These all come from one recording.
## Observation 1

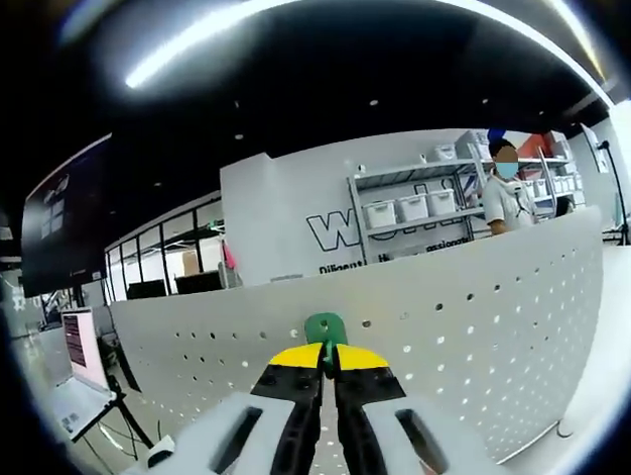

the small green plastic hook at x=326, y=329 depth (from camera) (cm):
12
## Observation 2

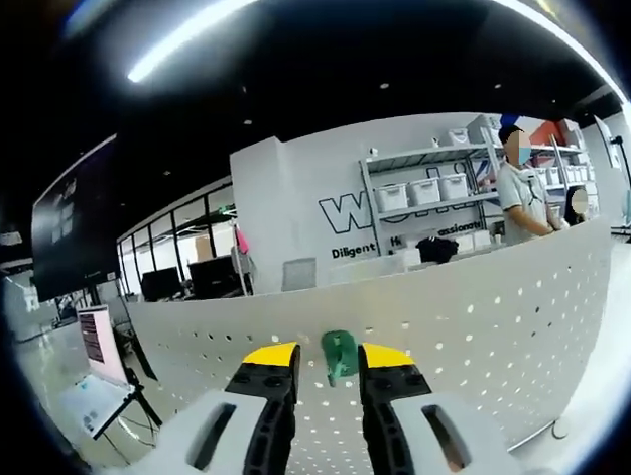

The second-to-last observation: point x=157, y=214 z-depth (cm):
368
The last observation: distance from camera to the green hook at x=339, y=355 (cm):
14
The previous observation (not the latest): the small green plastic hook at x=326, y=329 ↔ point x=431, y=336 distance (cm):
7
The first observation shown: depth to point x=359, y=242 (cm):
255
